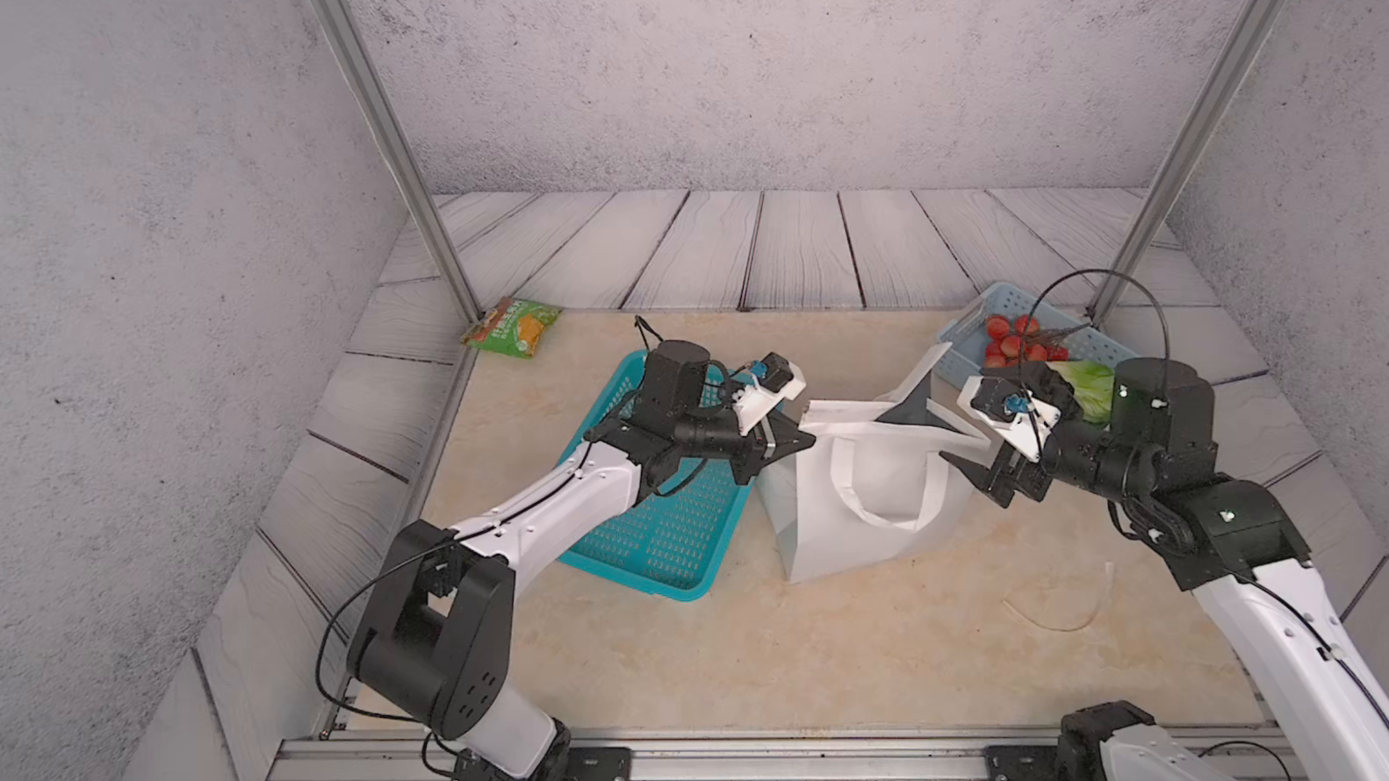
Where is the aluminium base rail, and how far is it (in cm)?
(833, 777), 76.1 cm
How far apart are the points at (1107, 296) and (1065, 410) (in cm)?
71.9
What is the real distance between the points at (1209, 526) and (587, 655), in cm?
70.8
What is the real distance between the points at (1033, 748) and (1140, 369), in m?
0.503
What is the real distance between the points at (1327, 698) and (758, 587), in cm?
60.9
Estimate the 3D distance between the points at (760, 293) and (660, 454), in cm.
64.7
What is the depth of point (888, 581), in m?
0.907
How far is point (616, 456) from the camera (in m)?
0.616
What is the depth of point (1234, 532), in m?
0.465
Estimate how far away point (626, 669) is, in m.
0.838
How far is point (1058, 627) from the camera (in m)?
0.862
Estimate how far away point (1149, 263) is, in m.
1.138
